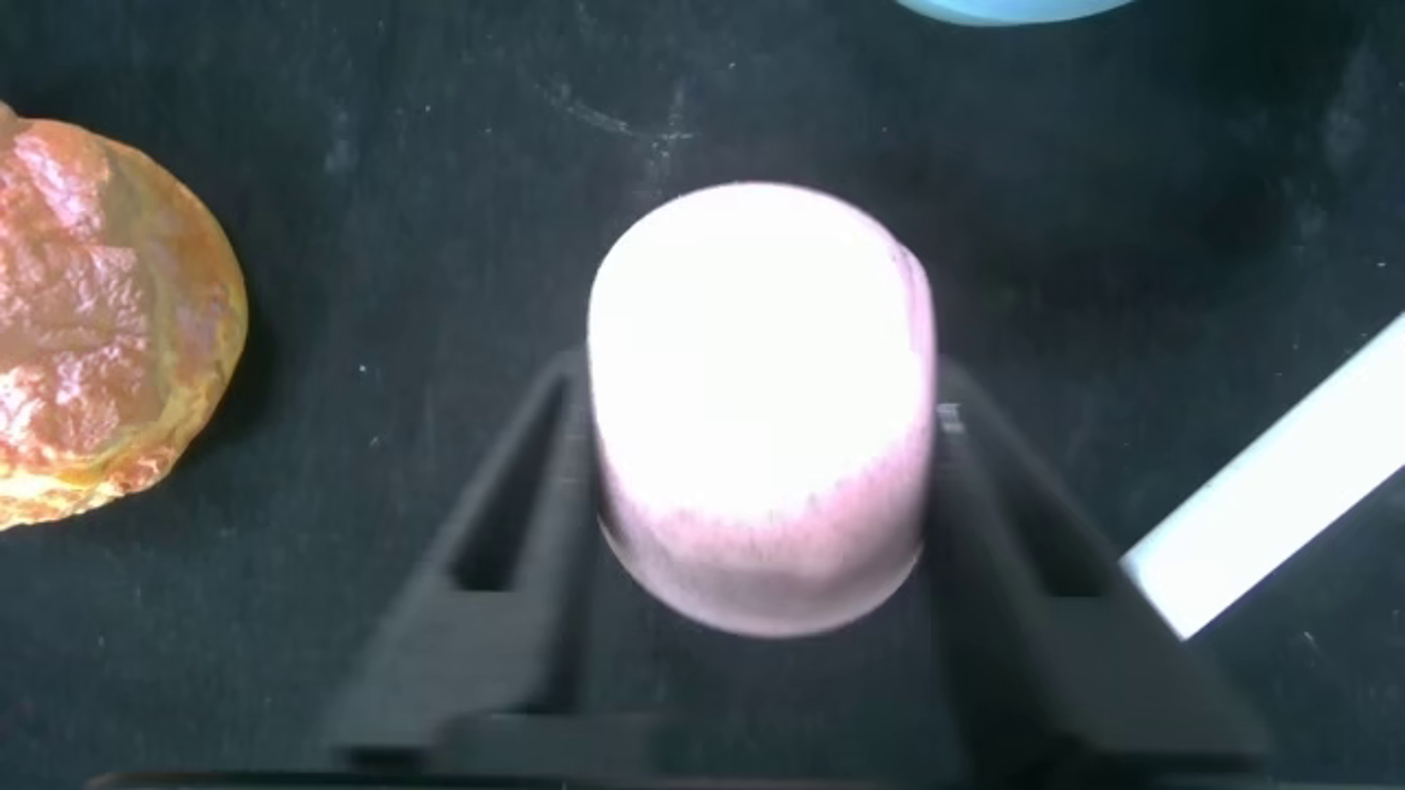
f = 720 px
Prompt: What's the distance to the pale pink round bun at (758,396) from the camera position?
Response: 9.1 cm

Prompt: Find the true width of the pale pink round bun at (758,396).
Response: 4.7 cm

